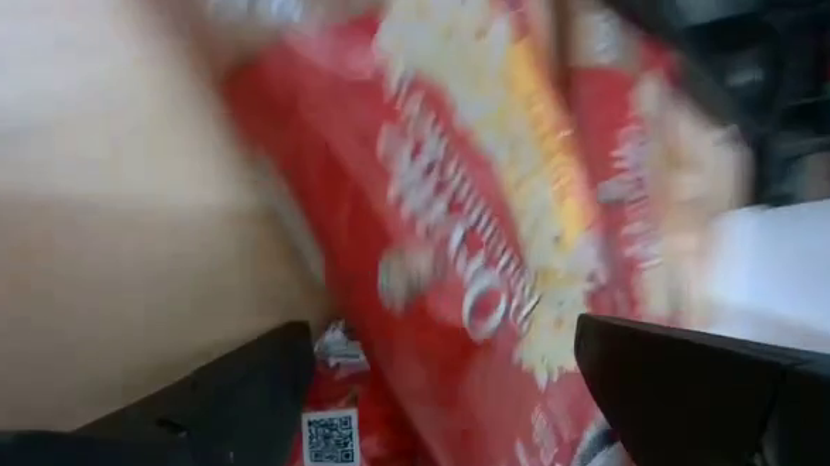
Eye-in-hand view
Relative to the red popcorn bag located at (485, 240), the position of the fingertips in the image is lower.
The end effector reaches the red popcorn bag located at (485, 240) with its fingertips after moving 1 cm right, 2 cm up and 1 cm forward.
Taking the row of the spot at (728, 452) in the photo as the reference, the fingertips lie above it.
